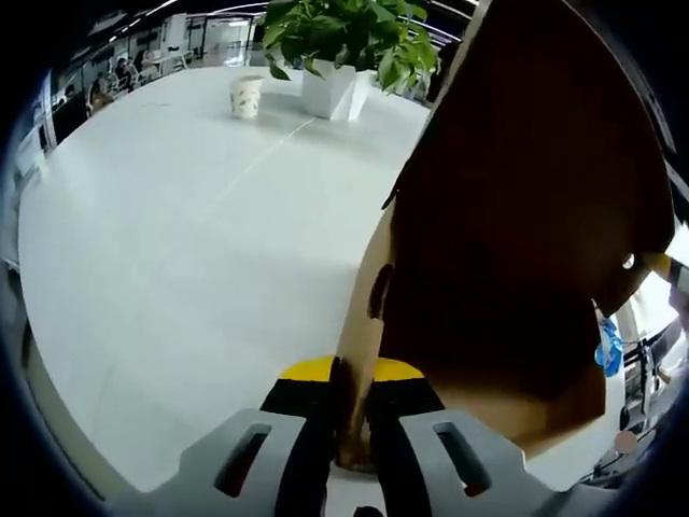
- Which is the far one, the paper cup at <247, 96> or the white table at <162, 259>?
= paper cup
- Which is the far one, the point at <216, 215> or the point at <162, 292>?
= point at <216, 215>
- Which is the far one, the point at <462, 394> or the point at <247, 251>?
= point at <247, 251>
- Which is the far one, the point at <205, 295> or the point at <181, 226>?
= point at <181, 226>
- Judging from the image, how far is the paper cup at <247, 96> from the white table at <162, 259> (millimetres)?
= 326
- Checking: how far is the point at <265, 280> from the point at <462, 394> (millimetres)?
= 190
- what depth is the point at <265, 280> at
Report lengths in millimetres.
= 181
